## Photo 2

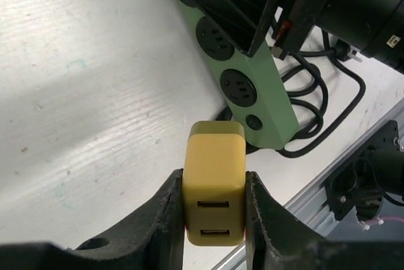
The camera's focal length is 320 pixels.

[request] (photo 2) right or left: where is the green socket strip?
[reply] right
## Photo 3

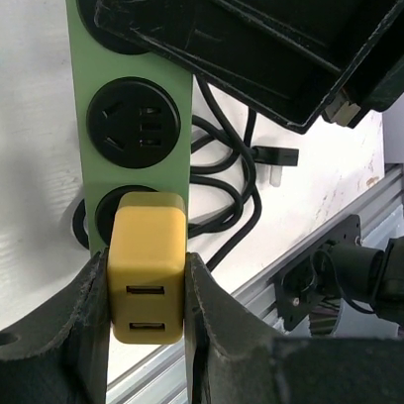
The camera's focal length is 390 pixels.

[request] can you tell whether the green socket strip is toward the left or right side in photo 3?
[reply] left
